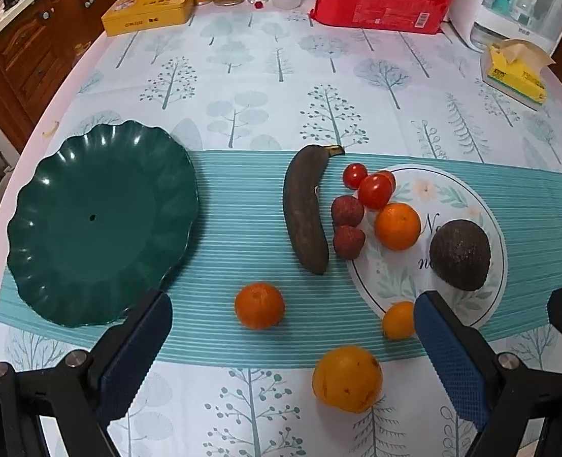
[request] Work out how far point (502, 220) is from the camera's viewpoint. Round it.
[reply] 32 cm
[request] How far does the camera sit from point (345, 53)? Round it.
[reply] 45 cm
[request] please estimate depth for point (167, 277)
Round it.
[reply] 28 cm
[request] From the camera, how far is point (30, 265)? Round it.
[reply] 25 cm
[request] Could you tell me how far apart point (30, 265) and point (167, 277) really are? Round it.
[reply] 16 cm
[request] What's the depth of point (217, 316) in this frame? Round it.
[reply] 26 cm
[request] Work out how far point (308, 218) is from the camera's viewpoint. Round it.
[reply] 27 cm
